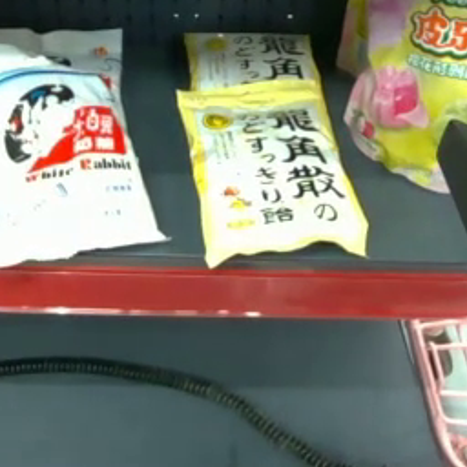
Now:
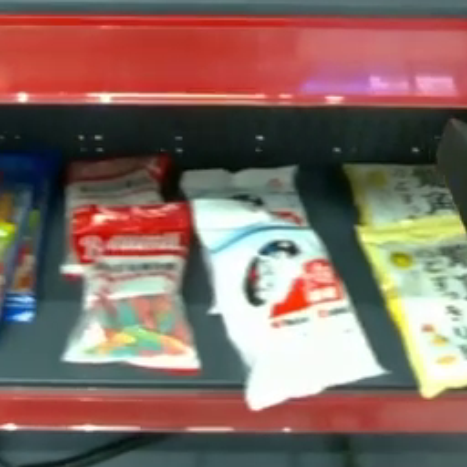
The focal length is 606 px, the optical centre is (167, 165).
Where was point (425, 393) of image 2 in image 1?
[210, 260]
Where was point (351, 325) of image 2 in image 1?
[127, 183]
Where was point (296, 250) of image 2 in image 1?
[70, 95]
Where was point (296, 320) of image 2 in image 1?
[54, 172]
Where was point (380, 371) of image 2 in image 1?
[159, 237]
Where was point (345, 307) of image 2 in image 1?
[123, 163]
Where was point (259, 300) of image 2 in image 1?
[23, 154]
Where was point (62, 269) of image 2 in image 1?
out of view
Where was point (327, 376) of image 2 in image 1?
[84, 236]
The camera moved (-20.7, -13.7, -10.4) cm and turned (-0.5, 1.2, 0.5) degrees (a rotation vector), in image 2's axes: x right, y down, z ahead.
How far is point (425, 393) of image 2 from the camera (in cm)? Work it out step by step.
In image 1: (210, 260)
Lens distortion: small
Corrected for the turn = (210, 260) rotated by (0.5, -1.2, -0.5) degrees = (198, 254)
Disparity in x = 198 - 425 = -227 px
Pixels from centre = 198 - 167 = 31 px
Depth = (focal length * move right - pixels from centre * move ahead) / disparity = (606 * (-20.7) - 31 * (-10.4)) / (-227) = (-12544.2 - (-322.4)) / (-227) = -12221.8 / (-227) = 53.8 cm
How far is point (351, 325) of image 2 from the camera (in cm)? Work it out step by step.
In image 1: (127, 183)
Lens distortion: small
Corrected for the turn = (127, 183) rotated by (0.5, -1.2, -0.5) degrees = (114, 178)
Disparity in x = 114 - 351 = -237 px
Pixels from centre = 114 - 167 = -53 px
Depth = (focal length * move right - pixels from centre * move ahead) / disparity = (606 * (-20.7) - (-53) * (-10.4)) / (-237) = (-12544.2 - 551.2) / (-237) = -13095.4 / (-237) = 55.3 cm
